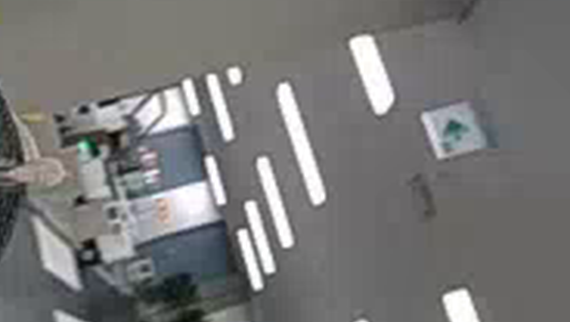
The nearer to the camera, of the point at (x=249, y=47) and the point at (x=351, y=205), is the point at (x=249, y=47).
From the point at (x=240, y=295) to the point at (x=339, y=60) it is 9.43 metres.
The straight-line distance between the point at (x=525, y=264) and the point at (x=311, y=171) is 3.46 metres.
The distance from the camera to the point at (x=311, y=171) is 6.46 metres.
In camera coordinates, the point at (x=339, y=60) has a depth of 4.94 metres.
The point at (x=240, y=295) sits 13.60 metres from the camera.
The point at (x=345, y=4) has a depth from the camera of 2.62 metres.
From the viewpoint of this photo, the point at (x=525, y=264) is 3.12 metres away.
